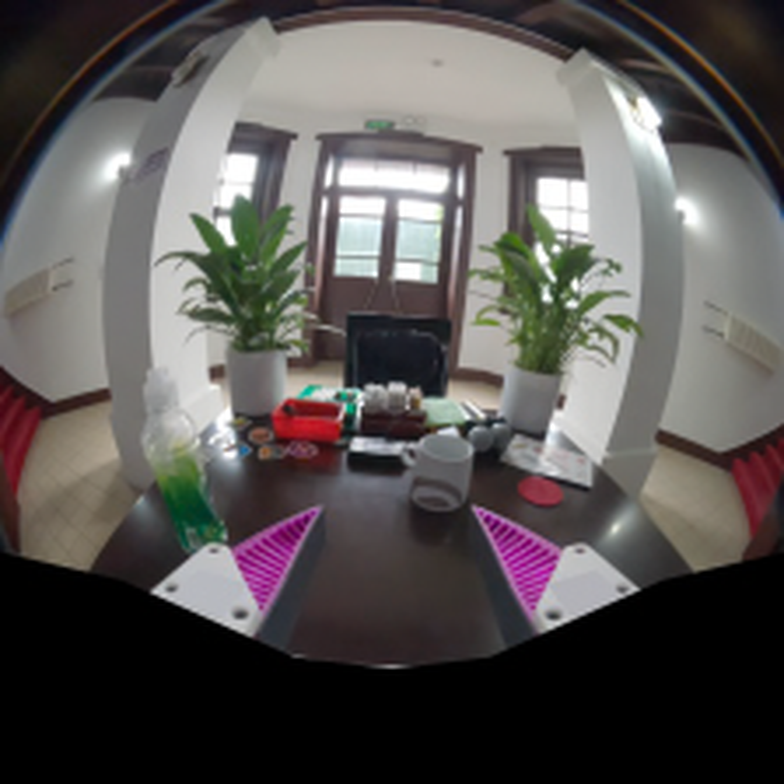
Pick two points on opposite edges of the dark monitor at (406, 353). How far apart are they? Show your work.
Real size ≈ 37.0 cm
Edge pixels: (348, 348), (446, 358)
Size in the image = √((446 - 348)² + (358 - 348)²) = 99 px
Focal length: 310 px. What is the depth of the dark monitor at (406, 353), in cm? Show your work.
Distance = focal length × real size / size in the image = 310 × 37.0 / 99 = 115.9 cm
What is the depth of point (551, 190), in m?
2.81
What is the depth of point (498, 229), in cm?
314.6
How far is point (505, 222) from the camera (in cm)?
311.3
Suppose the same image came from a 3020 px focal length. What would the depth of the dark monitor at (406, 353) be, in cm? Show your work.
Distance = focal length × real size / size in the image = 3020 × 37.0 / 99 = 1128.7 cm
